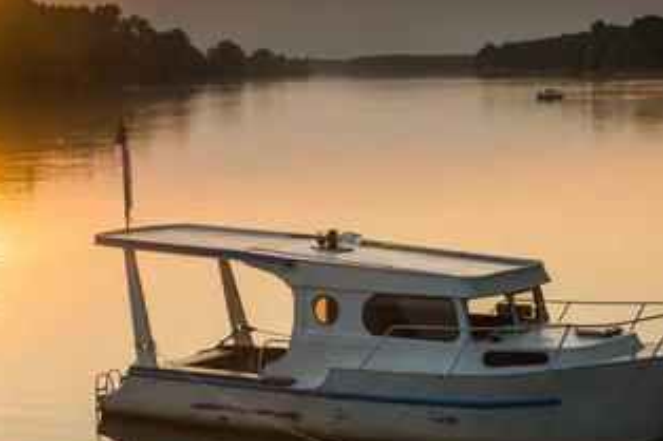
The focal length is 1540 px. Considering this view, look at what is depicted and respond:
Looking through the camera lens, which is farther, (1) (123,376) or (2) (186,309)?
(2) (186,309)

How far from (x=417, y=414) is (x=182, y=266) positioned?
18385 mm

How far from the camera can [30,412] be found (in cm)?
2655

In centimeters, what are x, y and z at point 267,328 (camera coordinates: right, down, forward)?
(-137, 229, 3294)

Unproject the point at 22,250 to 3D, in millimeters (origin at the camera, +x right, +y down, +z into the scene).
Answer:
(-9560, 930, 47228)

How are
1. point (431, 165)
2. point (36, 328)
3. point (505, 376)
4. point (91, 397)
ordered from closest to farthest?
point (505, 376)
point (91, 397)
point (36, 328)
point (431, 165)

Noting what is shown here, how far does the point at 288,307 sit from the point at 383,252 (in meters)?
9.60

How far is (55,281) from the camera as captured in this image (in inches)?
1599

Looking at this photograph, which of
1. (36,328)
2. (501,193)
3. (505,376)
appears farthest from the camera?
(501,193)

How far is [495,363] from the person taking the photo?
23215mm

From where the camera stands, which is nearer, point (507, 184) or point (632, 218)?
point (632, 218)

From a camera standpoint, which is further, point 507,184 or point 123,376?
point 507,184

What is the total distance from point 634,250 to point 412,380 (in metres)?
23.2

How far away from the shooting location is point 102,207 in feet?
194

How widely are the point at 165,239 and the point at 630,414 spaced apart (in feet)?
27.5

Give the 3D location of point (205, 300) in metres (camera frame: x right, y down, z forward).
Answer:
(-2.94, 1.88, 36.10)

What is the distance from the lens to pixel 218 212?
57.3 meters

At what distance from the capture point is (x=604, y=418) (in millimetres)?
22879

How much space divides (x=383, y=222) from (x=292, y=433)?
1115 inches

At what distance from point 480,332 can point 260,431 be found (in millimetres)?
3837

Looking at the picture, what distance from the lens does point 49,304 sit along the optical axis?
37072mm

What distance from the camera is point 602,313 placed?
33786 millimetres

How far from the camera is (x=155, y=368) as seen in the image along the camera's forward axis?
25463mm
